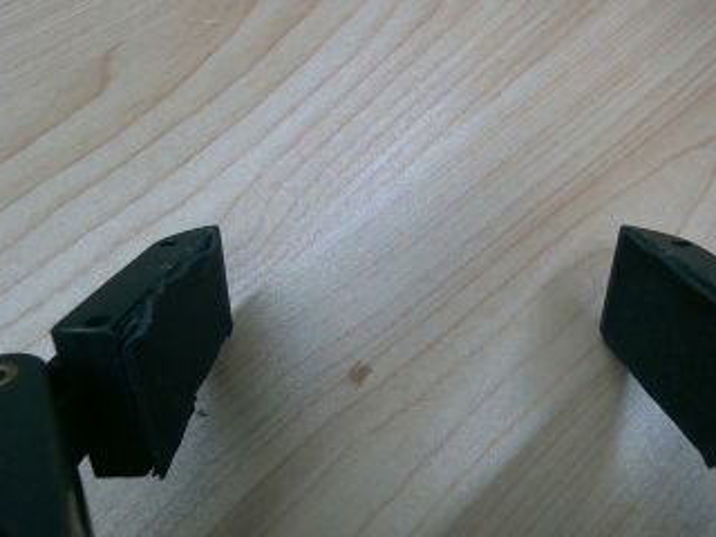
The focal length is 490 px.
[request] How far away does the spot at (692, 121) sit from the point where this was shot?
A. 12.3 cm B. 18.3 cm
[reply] A
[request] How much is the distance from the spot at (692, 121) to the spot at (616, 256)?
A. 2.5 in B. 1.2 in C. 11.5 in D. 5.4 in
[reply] A
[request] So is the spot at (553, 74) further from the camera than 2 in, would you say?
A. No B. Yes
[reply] B
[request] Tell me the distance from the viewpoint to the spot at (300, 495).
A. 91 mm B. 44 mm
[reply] A
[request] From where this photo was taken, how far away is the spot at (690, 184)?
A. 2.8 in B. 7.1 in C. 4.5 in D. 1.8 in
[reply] C
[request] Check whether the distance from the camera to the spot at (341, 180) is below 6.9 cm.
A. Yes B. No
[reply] B
